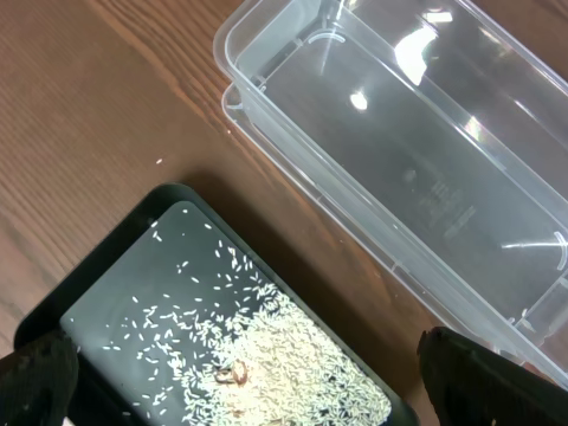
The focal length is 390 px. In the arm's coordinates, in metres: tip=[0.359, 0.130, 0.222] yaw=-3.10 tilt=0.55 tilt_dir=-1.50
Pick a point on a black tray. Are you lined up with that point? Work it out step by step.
Black tray: at (97, 407)
Spot straight below the gripper: (246, 280)
Gap right in the picture ≈ -0.122 m
Gap up in the picture ≈ -0.105 m
Picture right, in the arm's axes = (cos(yaw), sin(yaw)) = (cos(-3.10), sin(-3.10)) = (-0.999, -0.042)
Picture up, in the arm's axes = (-sin(yaw), cos(yaw)) = (0.042, -0.999)
Move = gap right × picture right + gap up × picture up = -0.122 × (-0.999, -0.042) + (-0.105) × (0.042, -0.999) = (0.117, 0.110) m
Goal = tip + move = (0.359, 0.130) + (0.117, 0.110) = (0.476, 0.240) m
Length of the move = √(0.117² + 0.110²) = 0.161 m
Lined up (within 0.02 m)? 0.161 ≥ 0.02, so no
